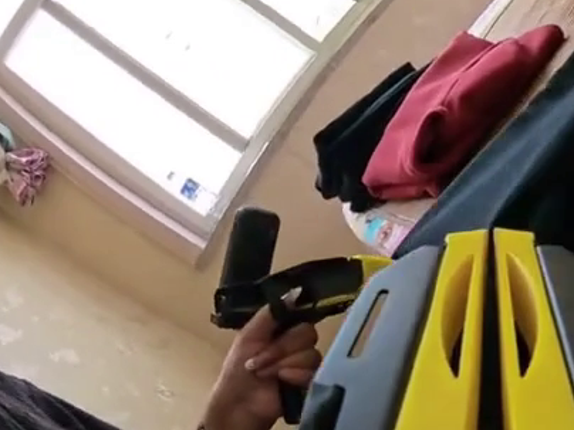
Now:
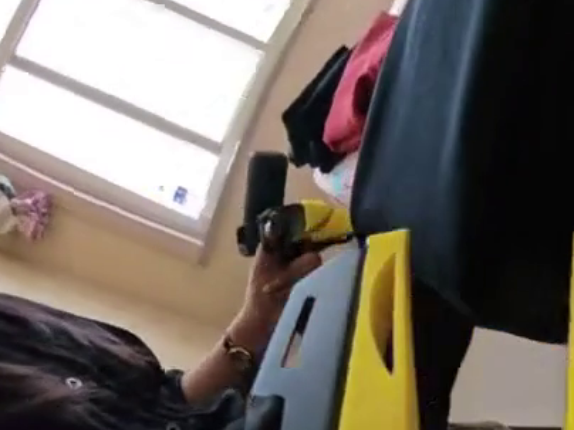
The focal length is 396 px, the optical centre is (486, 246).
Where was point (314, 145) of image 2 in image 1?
[349, 181]
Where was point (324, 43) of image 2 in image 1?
[385, 56]
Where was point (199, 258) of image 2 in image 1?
[197, 261]
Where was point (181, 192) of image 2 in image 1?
[191, 185]
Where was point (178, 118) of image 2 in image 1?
[207, 103]
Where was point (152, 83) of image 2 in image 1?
[188, 59]
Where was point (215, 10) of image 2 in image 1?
out of view
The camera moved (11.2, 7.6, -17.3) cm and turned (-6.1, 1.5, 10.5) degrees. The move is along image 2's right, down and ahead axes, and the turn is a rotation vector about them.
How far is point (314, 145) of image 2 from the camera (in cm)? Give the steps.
Match in image 1: (349, 181)
Lens distortion: too large to triangulate
Depth by eye ≈ 84.4 cm
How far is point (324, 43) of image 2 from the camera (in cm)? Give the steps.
Match in image 1: (385, 56)
Lens distortion: too large to triangulate
Depth by eye ≈ 146.2 cm
